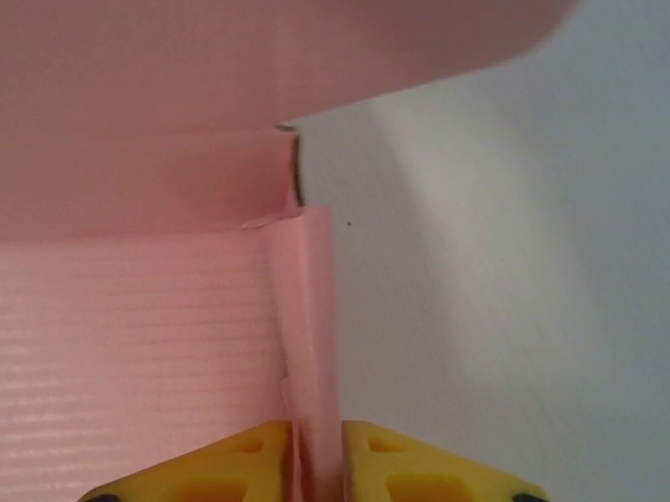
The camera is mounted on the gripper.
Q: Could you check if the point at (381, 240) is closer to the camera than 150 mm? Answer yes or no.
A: Yes
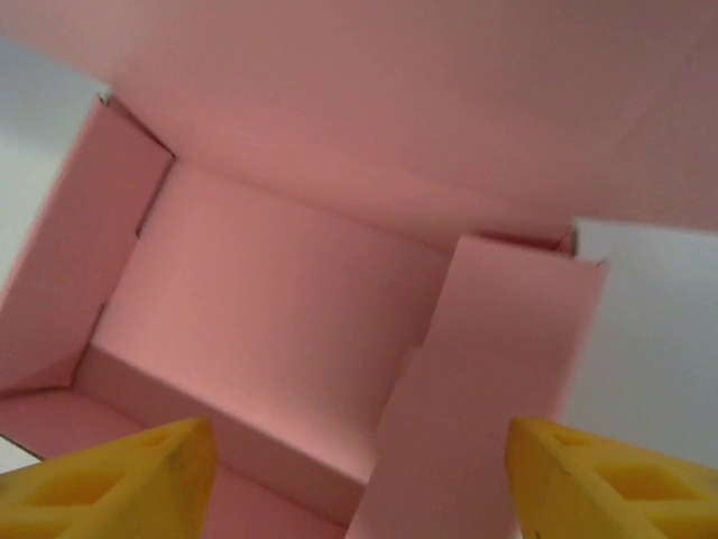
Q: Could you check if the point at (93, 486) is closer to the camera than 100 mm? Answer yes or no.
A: Yes
